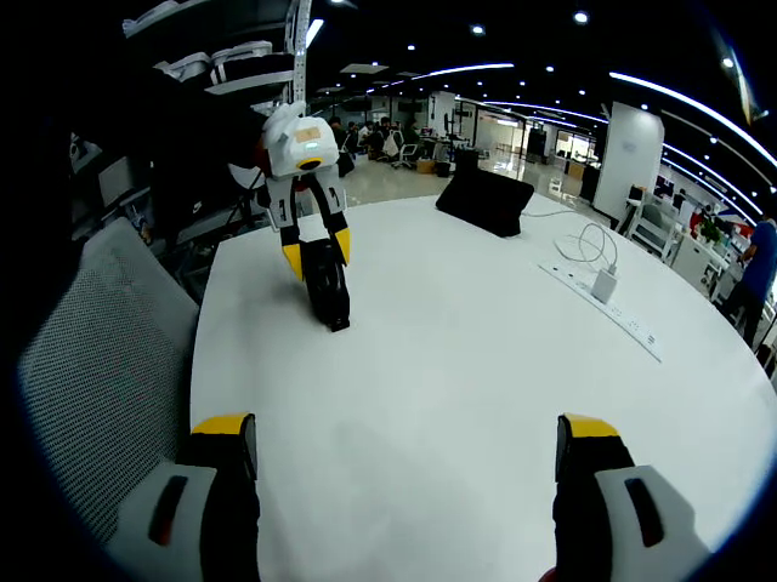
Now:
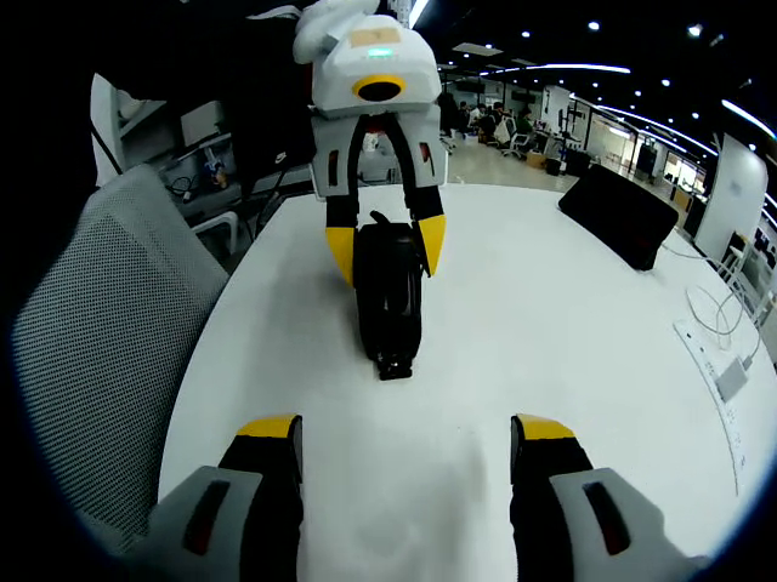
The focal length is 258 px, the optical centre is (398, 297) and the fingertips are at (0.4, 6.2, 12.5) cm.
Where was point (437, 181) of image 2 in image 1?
[341, 208]
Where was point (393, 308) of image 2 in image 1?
[331, 284]
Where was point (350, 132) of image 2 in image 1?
[289, 187]
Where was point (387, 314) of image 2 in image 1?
[328, 289]
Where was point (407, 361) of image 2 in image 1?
[345, 317]
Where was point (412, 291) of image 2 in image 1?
[339, 274]
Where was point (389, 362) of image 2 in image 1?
[335, 319]
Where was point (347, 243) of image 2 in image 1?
[296, 253]
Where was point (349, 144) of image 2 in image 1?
[289, 195]
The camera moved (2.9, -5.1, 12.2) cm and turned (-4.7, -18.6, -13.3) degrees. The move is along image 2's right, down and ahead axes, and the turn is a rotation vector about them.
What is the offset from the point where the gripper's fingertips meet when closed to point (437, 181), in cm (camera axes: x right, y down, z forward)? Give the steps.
Same point in image 1: (341, 208)
Lens distortion: too large to triangulate
Depth ≈ 16.9 cm
Right of the camera ≈ 2.8 cm
Down from the camera ≈ -8.3 cm
Offset = (right, down, depth) - fingertips = (2.8, -8.3, 16.9) - (0.4, 6.2, 12.5) = (2.4, -14.5, 4.4) cm
If I closed now, would that point be between the fingertips? no
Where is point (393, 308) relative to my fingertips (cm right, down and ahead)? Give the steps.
Same point in image 1: (331, 284)
Lens distortion: small
With the camera's turn undone = (331, 284) rotated by (4.7, 18.6, 13.3) degrees = (422, 258)
Shift in y = 258 - 308 = -50 px
Pixels from centre = 258 - 297 = -39 px
Depth = (focal length · move down - pixels from centre · move ahead) / shift = (258 · (-5.1) - (-39) · 12.2) / (-50) = (-1315.8 - (-475.8)) / (-50) = -840 / (-50) = 16.8 cm
Right of the camera = (x - centre x) · depth / focal length = (393 - 398) · 16.8 / 258 = -0.3 cm
Down from the camera = (y - centre y) · depth / focal length = (308 - 297) · 16.8 / 258 = 0.7 cm
Offset = (right, down, depth) - fingertips = (-0.3, 0.7, 16.8) - (0.4, 6.2, 12.5) = (-0.7, -5.5, 4.3) cm
If I closed now, would that point be between the fingertips? no
